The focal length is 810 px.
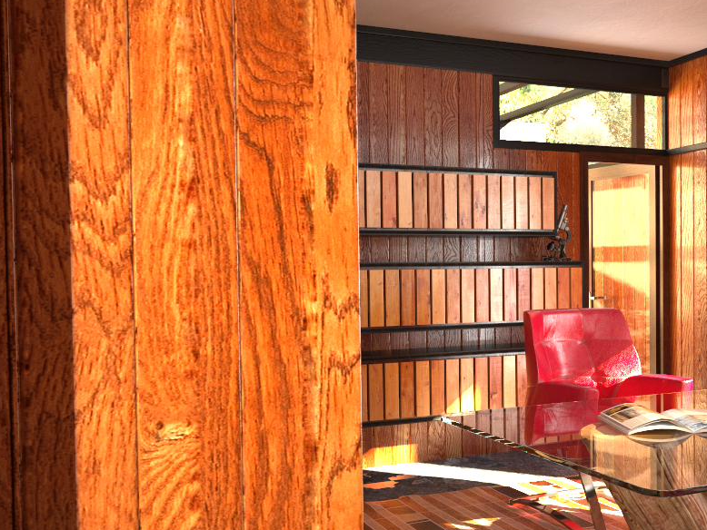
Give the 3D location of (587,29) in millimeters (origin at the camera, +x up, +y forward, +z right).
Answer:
(1401, 4772, 1391)

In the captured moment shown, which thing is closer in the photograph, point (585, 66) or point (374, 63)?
point (374, 63)

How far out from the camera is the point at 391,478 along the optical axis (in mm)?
4437

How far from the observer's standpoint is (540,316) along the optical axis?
386cm

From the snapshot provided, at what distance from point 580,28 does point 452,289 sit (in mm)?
1738

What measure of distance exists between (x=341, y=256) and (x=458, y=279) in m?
3.61

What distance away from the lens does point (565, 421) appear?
268 cm

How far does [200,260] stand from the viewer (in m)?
0.94

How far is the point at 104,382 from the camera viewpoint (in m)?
0.90

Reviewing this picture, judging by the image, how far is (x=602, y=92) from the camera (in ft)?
17.5

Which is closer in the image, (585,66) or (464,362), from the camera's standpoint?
(464,362)

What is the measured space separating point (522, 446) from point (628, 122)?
12.1ft

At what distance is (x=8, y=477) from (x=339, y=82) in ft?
1.93

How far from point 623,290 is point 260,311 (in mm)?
5261

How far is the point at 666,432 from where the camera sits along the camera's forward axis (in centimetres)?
246

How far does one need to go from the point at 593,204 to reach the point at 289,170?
17.8 feet

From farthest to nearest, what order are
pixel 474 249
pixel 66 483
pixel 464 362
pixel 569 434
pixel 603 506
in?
pixel 474 249, pixel 464 362, pixel 603 506, pixel 569 434, pixel 66 483

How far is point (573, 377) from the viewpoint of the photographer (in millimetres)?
3908

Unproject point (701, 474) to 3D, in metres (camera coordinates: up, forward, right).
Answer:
(-0.52, 1.95, 0.87)

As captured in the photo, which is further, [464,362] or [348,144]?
[464,362]

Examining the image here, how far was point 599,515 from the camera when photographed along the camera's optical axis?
325 cm

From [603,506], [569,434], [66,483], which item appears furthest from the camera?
[603,506]

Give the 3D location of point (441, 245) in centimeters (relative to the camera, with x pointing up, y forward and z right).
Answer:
(12, 488, 53)
